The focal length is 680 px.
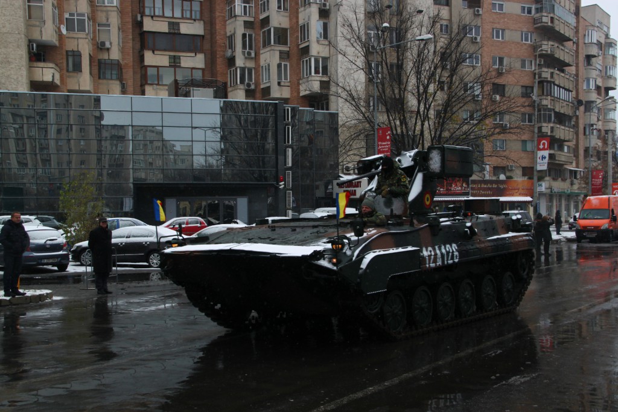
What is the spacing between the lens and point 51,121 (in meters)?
34.8

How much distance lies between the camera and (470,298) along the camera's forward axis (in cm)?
1023

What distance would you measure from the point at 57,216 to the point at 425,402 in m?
32.3

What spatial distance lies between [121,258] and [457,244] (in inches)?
541

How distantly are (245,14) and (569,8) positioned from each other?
30.1 metres

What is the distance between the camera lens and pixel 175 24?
1844 inches

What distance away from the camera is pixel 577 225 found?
32938mm

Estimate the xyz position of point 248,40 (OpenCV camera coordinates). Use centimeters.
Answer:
(-417, -1145, 4728)

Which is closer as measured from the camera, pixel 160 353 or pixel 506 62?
pixel 160 353

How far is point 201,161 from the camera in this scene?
37.1m

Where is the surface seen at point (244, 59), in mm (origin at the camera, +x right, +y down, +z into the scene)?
(-4490, -10129, 47156)

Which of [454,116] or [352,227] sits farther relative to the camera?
[454,116]

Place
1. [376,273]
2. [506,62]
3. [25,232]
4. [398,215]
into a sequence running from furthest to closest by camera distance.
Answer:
[506,62]
[25,232]
[398,215]
[376,273]

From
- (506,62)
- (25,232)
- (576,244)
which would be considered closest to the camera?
(25,232)

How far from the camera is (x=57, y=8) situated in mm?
38875

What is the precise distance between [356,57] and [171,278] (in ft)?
68.5

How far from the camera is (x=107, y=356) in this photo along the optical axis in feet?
26.6

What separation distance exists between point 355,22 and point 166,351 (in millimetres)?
31467

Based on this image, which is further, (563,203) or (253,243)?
(563,203)

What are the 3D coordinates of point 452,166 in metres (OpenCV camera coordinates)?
(2.20, -0.61, 10.45)

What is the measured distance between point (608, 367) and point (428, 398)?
7.79 feet

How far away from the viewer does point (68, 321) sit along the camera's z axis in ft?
36.1

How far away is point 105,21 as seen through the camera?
43.6 metres
